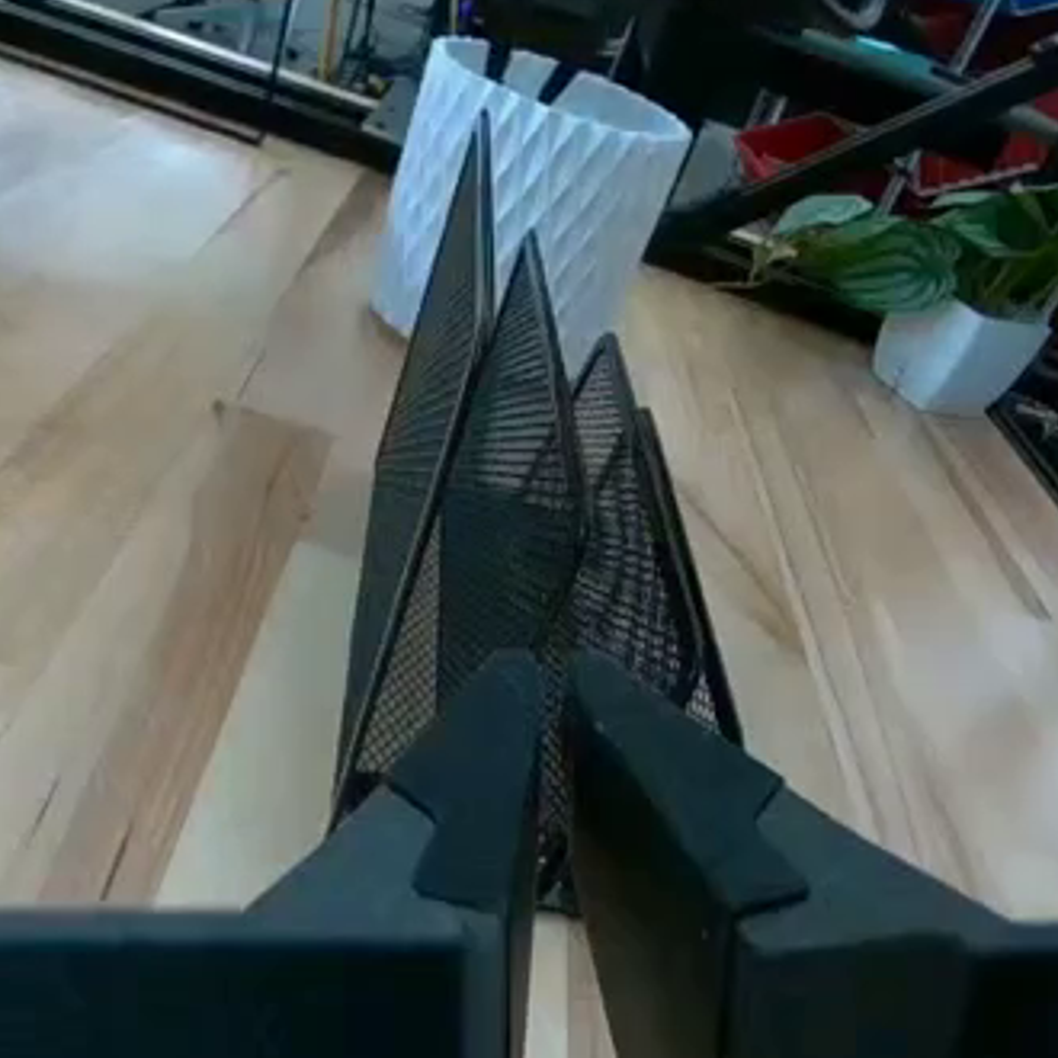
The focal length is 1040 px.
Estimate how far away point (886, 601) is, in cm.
45.1
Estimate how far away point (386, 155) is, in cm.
67.1
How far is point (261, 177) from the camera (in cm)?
57.4
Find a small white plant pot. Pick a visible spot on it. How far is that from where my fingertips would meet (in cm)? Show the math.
Where the fingertips would meet: pixel (551, 696), depth ~ 11.0 cm
Small white plant pot: pixel (953, 354), depth ~ 66.0 cm
Forward = object depth - fingertip depth = 66.0 - 11.0 = 55.0 cm
Right of the fingertips ~ 30.9 cm
Down from the fingertips ~ -12.1 cm
Total distance = sqrt(forward**2 + right**2 + down**2) = sqrt(55.0**2 + 30.9**2 + (-12.1)**2) = 64.2 cm
